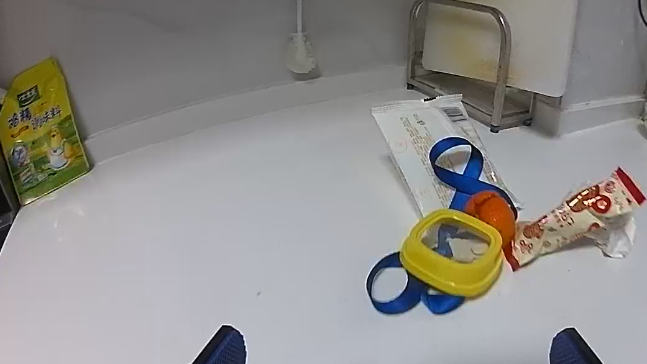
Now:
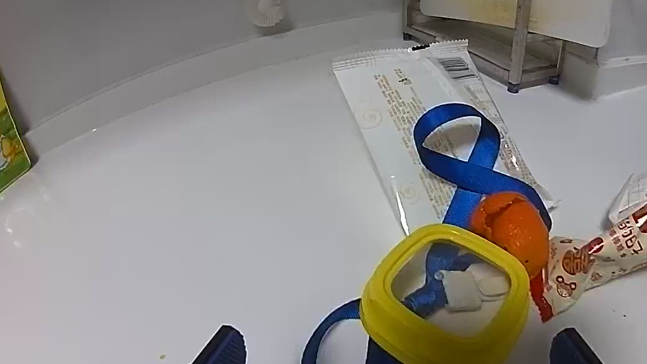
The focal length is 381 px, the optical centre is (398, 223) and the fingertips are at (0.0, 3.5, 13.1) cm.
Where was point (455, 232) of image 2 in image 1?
[455, 213]
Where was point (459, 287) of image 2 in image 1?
[459, 248]
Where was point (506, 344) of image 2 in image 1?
[491, 277]
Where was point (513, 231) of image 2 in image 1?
[492, 212]
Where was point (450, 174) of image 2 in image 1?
[452, 182]
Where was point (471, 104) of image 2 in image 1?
[464, 137]
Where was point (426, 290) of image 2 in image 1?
[439, 247]
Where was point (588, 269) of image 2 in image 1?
[540, 236]
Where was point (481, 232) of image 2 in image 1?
[471, 213]
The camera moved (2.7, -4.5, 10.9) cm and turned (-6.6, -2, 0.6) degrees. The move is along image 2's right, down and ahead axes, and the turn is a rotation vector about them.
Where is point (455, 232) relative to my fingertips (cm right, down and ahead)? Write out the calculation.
Match in image 1: (455, 213)
Lens distortion: small
With the camera's turn undone = (455, 213) rotated by (6.6, 2, -0.6) degrees = (469, 168)
Disparity in y = 168 - 232 = -64 px
Pixels from centre = 168 - 223 = -55 px
Depth = (focal length · move down - pixels from centre · move ahead) / disparity = (381 · (-4.5) - (-55) · 10.9) / (-64) = (-1714.5 - (-599.5)) / (-64) = -1115 / (-64) = 17.4 cm
Right of the camera = (x - centre x) · depth / focal length = (455 - 398) · 17.4 / 381 = 2.6 cm
Down from the camera = (y - centre y) · depth / focal length = (232 - 223) · 17.4 / 381 = 0.4 cm
From the fingertips = (right, down, depth) - fingertips = (2.6, 0.4, 17.4) - (0.0, 3.5, 13.1) = (2.6, -3.1, 4.3) cm
Between the fingers? no
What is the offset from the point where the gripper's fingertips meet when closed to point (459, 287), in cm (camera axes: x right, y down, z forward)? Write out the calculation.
Match in image 1: (459, 248)
Lens distortion: small
With the camera's turn undone = (459, 248) rotated by (6.6, 2, -0.6) degrees = (473, 203)
Disparity in y = 203 - 287 = -84 px
Pixels from centre = 203 - 223 = -20 px
Depth = (focal length · move down - pixels from centre · move ahead) / disparity = (381 · (-4.5) - (-20) · 10.9) / (-84) = (-1714.5 - (-218)) / (-84) = -1496.5 / (-84) = 17.8 cm
Right of the camera = (x - centre x) · depth / focal length = (459 - 398) · 17.8 / 381 = 2.8 cm
Down from the camera = (y - centre y) · depth / focal length = (287 - 223) · 17.8 / 381 = 3.0 cm
From the fingertips = (right, down, depth) - fingertips = (2.8, 3.0, 17.8) - (0.0, 3.5, 13.1) = (2.8, -0.5, 4.7) cm
Between the fingers? no
